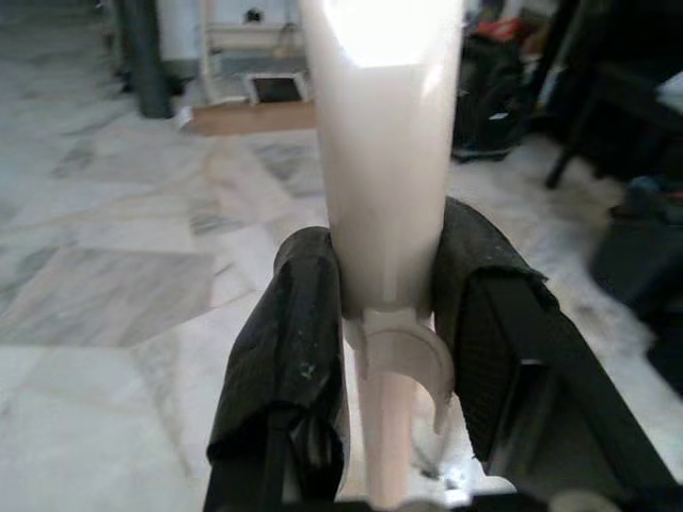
- What depth would a depth sensor at the camera report for the spot at pixel [383, 281]? Measure in inches.
= 3.2
- Need depth of the spot at pixel [599, 334] from the camera. Measure in inches.
= 42.0
- From where this photo was taken, how far away is the spot at pixel [195, 233]? Measure in inches.
= 46.9
- So how far away from us is the spot at pixel [242, 483] in this picture? Measure in inches.
= 3.2
